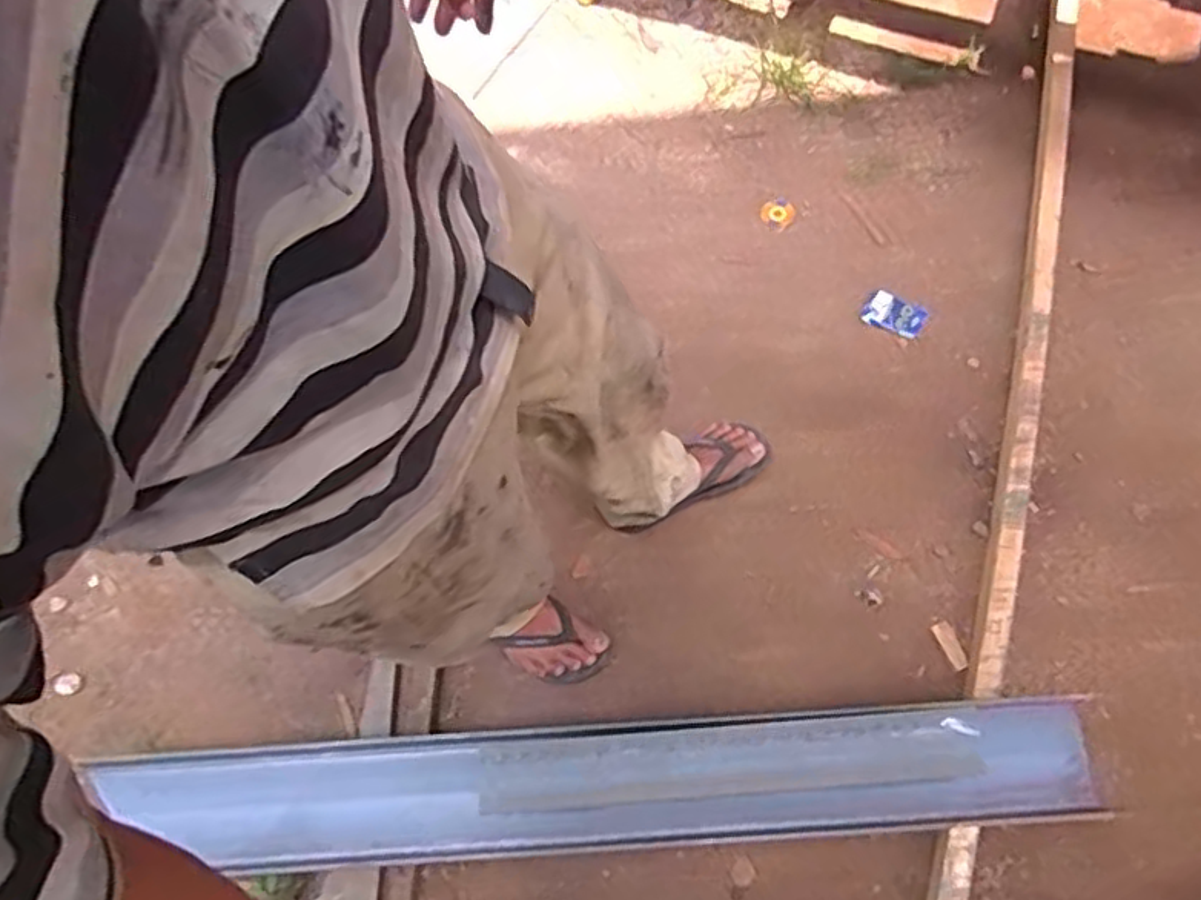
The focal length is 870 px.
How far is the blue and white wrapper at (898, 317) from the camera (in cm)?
149.3
